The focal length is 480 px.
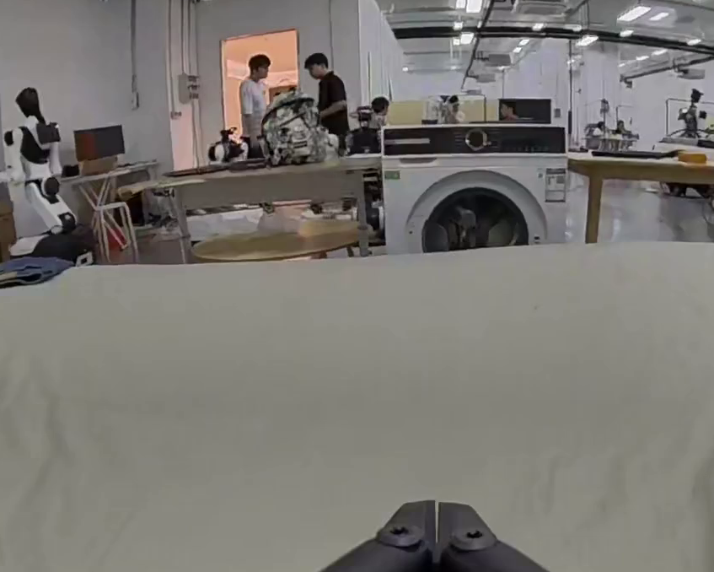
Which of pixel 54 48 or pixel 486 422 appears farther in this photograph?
pixel 54 48

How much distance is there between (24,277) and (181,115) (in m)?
5.64

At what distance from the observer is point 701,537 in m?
0.24

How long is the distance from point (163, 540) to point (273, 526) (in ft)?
0.28

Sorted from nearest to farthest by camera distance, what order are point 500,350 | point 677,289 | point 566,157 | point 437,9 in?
point 500,350
point 677,289
point 566,157
point 437,9

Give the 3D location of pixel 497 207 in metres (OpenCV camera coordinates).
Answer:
(0.446, -0.256, 1.475)

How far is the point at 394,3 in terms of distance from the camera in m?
7.90

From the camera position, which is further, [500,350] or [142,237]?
[142,237]

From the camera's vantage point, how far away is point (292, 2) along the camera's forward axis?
5.75 m

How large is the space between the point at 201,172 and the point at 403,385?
1.55 m

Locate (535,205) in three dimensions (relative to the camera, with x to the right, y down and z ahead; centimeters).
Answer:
(55.8, -25.8, 142.3)

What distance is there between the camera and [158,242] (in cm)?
454.0

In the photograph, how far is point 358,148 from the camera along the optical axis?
2.79 meters

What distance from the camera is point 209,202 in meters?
1.71

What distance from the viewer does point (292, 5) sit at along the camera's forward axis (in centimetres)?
575.8

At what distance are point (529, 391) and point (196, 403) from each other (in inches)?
13.67

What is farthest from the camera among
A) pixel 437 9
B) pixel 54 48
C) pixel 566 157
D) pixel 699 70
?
pixel 437 9

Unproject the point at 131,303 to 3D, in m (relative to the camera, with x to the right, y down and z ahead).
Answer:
(-0.419, 0.030, 0.837)

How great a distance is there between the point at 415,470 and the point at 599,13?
29.927 ft

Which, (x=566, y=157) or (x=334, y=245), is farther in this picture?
(x=334, y=245)

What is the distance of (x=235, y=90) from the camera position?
640.6cm

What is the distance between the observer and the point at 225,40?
6021 millimetres

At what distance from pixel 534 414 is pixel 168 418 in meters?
0.36
